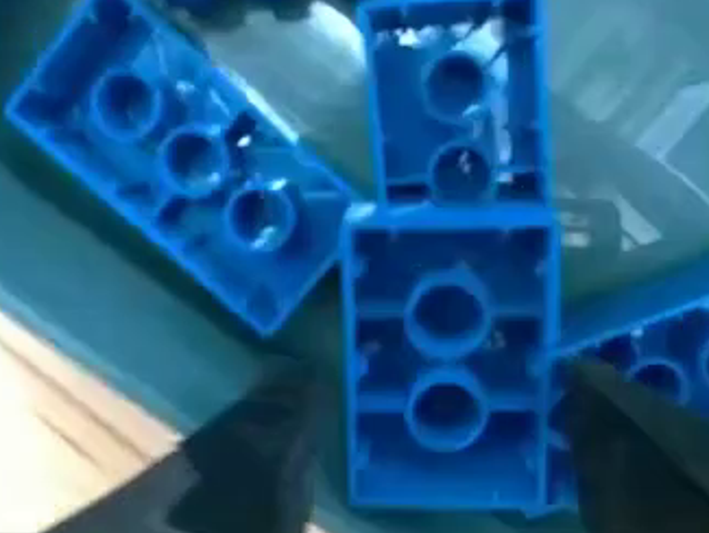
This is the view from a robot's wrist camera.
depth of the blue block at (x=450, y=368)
11.4 cm
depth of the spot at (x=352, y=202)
13.3 cm
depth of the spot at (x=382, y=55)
13.2 cm
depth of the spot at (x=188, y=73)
13.5 cm
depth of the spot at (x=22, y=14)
14.4 cm
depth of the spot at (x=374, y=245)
11.5 cm
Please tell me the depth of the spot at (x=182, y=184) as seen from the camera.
13.1 cm
